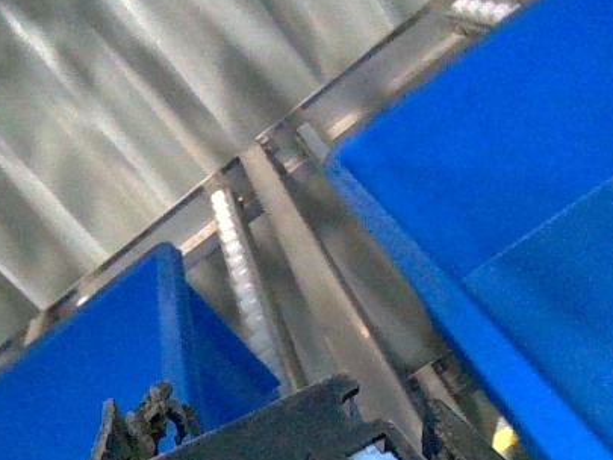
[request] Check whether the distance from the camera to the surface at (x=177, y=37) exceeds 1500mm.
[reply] No.
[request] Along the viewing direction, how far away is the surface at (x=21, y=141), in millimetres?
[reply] 907mm or so.
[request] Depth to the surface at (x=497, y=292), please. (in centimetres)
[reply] Depth: 50.6cm.
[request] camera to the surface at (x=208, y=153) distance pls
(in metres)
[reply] 0.975m or so.
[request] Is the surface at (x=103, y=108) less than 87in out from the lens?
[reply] Yes.
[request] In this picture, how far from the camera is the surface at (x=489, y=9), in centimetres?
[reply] It's 88.0cm away.
